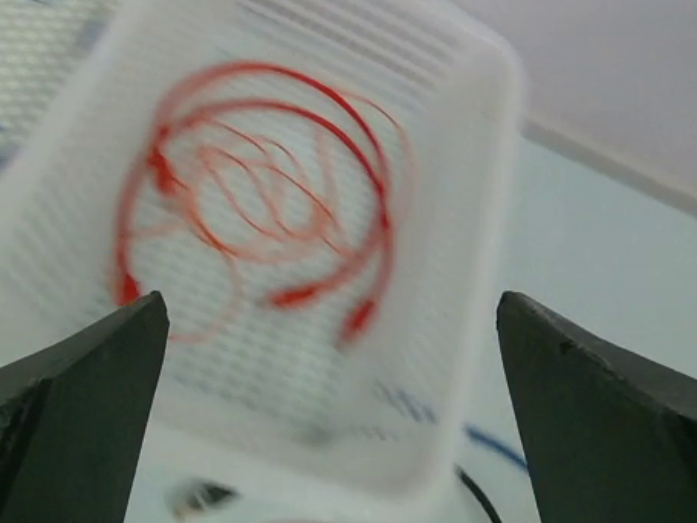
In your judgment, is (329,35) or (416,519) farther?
(329,35)

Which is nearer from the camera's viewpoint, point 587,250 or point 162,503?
point 162,503

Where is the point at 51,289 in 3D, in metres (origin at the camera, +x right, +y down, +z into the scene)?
(-0.170, 0.016, 0.338)

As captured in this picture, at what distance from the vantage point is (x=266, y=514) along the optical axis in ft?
1.228

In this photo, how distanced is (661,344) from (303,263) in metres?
0.338

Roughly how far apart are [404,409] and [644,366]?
0.900 feet

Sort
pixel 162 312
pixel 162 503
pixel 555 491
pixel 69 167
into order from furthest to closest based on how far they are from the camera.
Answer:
pixel 162 503 > pixel 69 167 > pixel 162 312 > pixel 555 491

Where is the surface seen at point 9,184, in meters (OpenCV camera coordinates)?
(-0.162, -0.037, 0.280)

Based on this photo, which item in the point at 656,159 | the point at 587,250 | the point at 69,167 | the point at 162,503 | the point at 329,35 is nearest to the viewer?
the point at 69,167

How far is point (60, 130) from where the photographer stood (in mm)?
297

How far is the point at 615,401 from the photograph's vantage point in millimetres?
89

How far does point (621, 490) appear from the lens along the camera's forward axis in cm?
8.8

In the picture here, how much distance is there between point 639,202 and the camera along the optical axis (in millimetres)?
587

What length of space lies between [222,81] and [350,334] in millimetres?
212

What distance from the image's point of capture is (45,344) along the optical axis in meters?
0.312

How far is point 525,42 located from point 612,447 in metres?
0.472

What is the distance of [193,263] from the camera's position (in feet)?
1.306

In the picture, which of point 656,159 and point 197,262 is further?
point 656,159

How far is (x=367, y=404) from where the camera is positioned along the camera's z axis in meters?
0.396

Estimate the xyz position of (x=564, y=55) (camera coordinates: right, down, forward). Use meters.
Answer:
(0.183, -0.175, 0.501)

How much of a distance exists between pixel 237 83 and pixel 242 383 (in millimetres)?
225

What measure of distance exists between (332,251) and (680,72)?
0.329m

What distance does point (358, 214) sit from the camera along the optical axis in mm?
457
